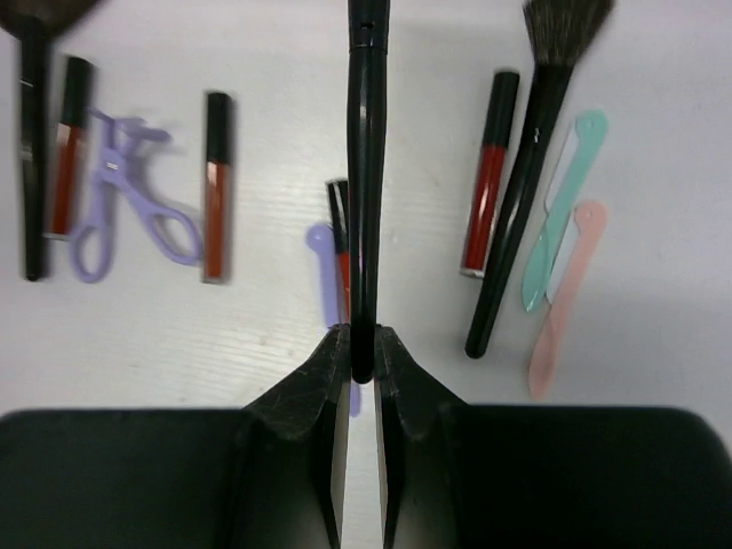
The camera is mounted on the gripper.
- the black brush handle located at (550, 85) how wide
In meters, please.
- Around 0.015m.
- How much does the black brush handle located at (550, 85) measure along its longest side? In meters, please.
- Around 0.151m.
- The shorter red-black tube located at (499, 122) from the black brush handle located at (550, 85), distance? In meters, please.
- Around 0.031m.
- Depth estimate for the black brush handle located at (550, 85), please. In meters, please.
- Around 0.221m.
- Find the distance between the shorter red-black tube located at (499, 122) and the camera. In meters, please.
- Around 0.224m.
